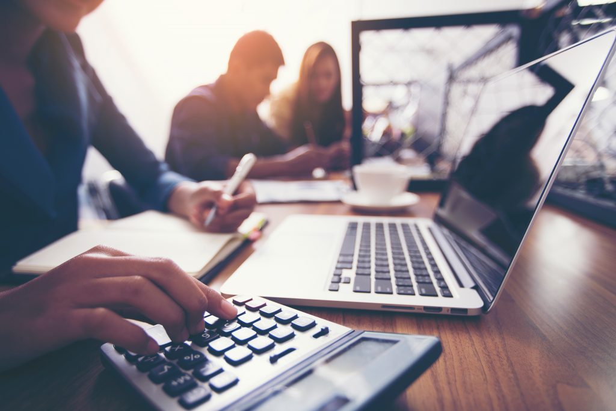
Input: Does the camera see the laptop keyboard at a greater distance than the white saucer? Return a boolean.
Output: false
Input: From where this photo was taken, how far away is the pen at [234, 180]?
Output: 579 mm
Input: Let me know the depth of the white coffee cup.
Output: 623 mm
